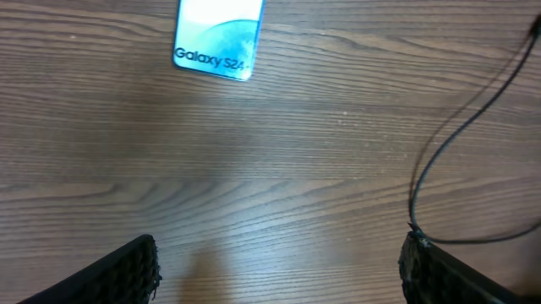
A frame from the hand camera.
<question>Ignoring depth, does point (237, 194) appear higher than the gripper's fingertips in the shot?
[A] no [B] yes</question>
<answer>B</answer>
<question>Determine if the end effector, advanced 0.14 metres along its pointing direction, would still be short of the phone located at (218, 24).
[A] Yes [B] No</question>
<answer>A</answer>
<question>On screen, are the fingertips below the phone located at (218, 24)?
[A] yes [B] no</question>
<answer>A</answer>
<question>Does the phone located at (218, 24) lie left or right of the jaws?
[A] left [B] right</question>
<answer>A</answer>
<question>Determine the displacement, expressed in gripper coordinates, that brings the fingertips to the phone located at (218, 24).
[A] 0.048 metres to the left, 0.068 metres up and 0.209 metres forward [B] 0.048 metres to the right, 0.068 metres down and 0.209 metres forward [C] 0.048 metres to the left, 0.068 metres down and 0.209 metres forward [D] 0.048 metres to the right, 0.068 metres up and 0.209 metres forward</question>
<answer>A</answer>
